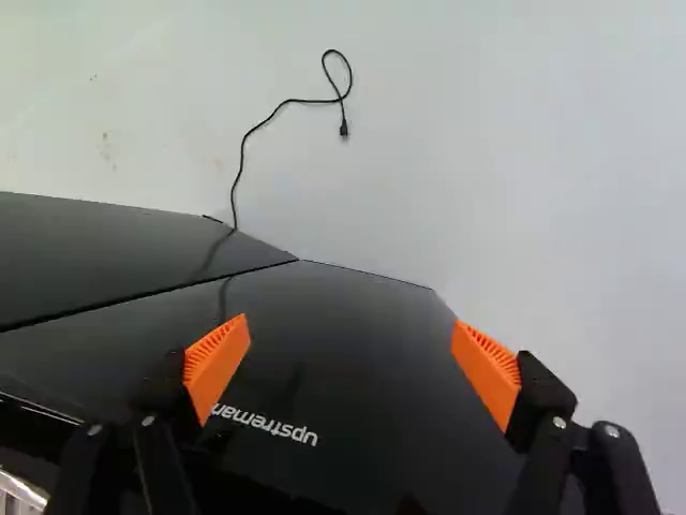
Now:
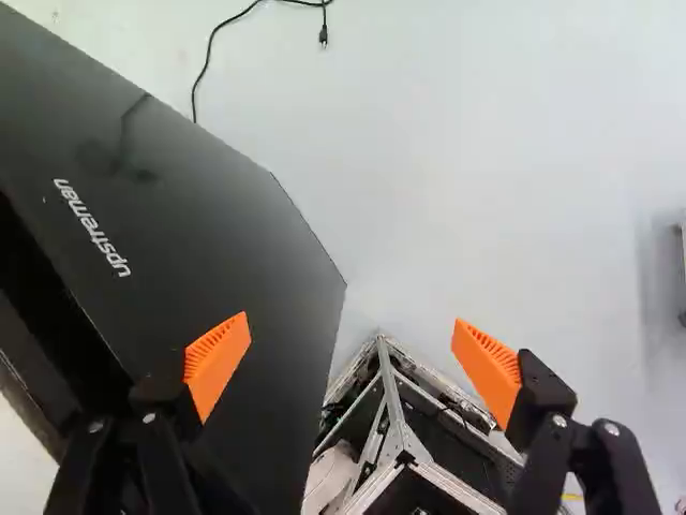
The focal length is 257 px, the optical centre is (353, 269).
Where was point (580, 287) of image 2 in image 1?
[645, 346]
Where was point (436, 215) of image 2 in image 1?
[474, 283]
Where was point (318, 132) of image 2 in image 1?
[347, 216]
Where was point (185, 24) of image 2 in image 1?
[219, 134]
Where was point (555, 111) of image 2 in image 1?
[595, 164]
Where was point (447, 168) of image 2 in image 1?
[481, 237]
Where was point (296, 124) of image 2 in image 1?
[326, 212]
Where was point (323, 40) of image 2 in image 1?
[344, 133]
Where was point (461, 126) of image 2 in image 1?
[491, 193]
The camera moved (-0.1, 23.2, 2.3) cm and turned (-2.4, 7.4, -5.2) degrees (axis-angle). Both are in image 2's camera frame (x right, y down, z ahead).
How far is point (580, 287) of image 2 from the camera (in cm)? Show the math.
Match in image 1: (645, 346)
Lens distortion: too large to triangulate
Depth ~ 91.6 cm
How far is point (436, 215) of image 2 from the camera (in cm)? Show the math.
Match in image 1: (474, 283)
Lens distortion: small
With the camera's turn undone = (474, 283) rotated by (2.4, -7.4, 5.2) degrees = (434, 281)
Shift in y = 281 - 215 = 66 px
Pixels from centre = 281 - 269 = 12 px
Depth = (focal length * move down - pixels from centre * move ahead) / shift = (257 * 23.2 - 12 * 2.3) / 66 = (5962.4 - 27.6) / 66 = 5934.8 / 66 = 89.9 cm
